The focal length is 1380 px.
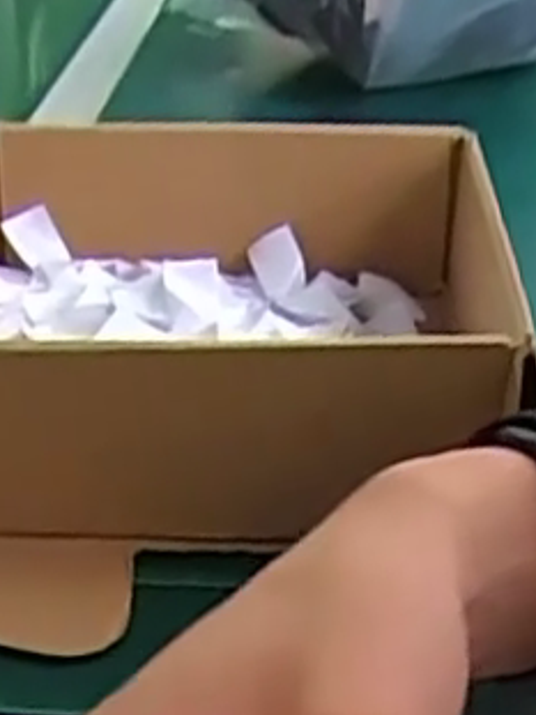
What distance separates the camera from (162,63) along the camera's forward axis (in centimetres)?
101.7

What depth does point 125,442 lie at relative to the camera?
422mm

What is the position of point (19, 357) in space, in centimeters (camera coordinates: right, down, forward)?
(-7.4, 0.0, 40.9)

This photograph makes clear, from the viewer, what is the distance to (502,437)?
1.052 feet

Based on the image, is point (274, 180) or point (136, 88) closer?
point (274, 180)

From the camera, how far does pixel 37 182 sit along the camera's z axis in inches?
23.01

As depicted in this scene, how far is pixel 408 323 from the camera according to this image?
58.6 cm

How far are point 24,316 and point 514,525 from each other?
271 mm

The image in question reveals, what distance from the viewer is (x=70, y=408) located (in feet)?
1.368

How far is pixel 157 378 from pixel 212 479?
0.039m

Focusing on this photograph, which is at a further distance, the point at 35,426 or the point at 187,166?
the point at 187,166

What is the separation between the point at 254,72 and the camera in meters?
0.984

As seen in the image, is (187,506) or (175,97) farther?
(175,97)

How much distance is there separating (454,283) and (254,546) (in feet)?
0.669

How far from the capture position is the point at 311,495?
1.410ft

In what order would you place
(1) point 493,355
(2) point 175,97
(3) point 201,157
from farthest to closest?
1. (2) point 175,97
2. (3) point 201,157
3. (1) point 493,355

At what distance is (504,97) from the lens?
0.956 meters

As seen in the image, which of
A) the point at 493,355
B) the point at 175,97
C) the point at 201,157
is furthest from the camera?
the point at 175,97

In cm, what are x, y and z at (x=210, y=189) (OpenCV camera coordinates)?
(-2.5, -7.1, 60.2)

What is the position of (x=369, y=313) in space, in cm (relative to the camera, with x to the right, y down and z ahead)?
(4.1, -1.7, 57.3)

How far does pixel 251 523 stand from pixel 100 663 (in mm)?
71

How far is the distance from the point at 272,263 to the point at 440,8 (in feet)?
0.905

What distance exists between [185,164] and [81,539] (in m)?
0.204
